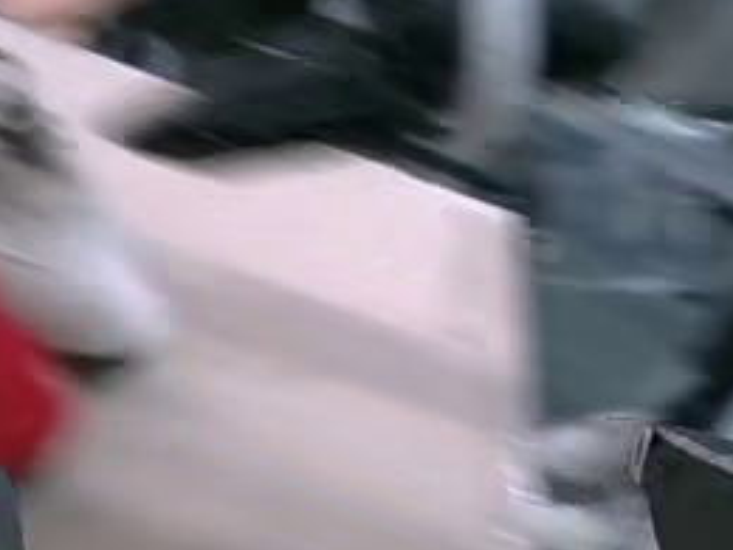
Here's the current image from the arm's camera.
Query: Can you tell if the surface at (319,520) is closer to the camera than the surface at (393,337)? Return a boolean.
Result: True
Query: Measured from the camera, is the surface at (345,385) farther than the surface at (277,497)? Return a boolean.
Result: True
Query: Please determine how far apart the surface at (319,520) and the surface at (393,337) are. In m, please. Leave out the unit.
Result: 0.157
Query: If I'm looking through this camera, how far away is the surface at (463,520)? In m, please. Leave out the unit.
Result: 0.396
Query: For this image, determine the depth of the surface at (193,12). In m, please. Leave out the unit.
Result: 0.343
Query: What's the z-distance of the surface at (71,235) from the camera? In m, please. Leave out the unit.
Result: 0.386
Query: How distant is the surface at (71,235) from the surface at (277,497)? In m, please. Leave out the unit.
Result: 0.117
